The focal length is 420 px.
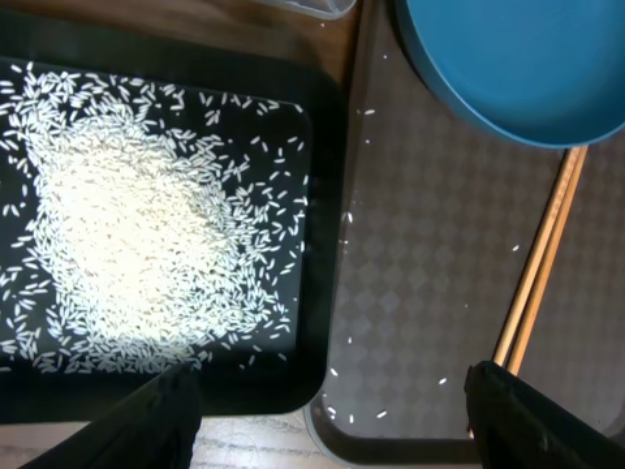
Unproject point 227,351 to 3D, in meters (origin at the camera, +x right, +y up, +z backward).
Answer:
(-0.051, -0.070, -0.255)

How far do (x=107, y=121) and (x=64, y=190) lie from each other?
0.144 feet

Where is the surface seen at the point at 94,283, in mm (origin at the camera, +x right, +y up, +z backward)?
(-120, -27, -237)

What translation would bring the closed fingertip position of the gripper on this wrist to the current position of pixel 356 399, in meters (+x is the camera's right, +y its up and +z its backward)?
(0.026, -0.074, -0.181)

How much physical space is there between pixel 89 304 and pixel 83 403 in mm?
51

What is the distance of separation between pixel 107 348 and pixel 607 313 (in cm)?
35.7

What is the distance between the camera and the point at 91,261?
0.774ft

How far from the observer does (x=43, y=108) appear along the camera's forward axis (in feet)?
0.747

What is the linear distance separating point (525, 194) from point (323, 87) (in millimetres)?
171

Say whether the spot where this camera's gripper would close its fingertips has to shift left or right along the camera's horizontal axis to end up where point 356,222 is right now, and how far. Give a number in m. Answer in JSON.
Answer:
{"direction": "right", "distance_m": 0.025}

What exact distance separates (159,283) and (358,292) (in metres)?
0.121

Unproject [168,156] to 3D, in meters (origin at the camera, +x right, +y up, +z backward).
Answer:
(-0.081, 0.044, -0.243)

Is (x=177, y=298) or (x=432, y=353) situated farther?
(x=432, y=353)

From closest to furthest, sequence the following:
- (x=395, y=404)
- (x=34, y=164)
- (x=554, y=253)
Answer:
(x=34, y=164) → (x=395, y=404) → (x=554, y=253)

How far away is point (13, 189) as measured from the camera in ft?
0.743

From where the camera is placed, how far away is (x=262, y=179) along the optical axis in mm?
256

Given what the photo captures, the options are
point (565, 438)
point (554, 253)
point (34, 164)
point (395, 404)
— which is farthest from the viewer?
point (554, 253)

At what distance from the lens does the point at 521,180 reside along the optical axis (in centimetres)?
29.9

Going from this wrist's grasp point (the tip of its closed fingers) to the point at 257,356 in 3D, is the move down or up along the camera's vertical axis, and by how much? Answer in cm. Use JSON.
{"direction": "down", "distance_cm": 4.0}

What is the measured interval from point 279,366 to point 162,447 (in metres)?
0.189

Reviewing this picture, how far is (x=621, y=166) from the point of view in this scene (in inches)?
12.63

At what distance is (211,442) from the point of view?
0.258 meters

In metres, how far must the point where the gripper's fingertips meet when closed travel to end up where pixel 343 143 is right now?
0.166

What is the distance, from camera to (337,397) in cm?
27.3

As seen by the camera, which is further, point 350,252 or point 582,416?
point 582,416

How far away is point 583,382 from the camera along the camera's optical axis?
0.319 meters

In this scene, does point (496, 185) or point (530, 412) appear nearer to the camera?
point (530, 412)
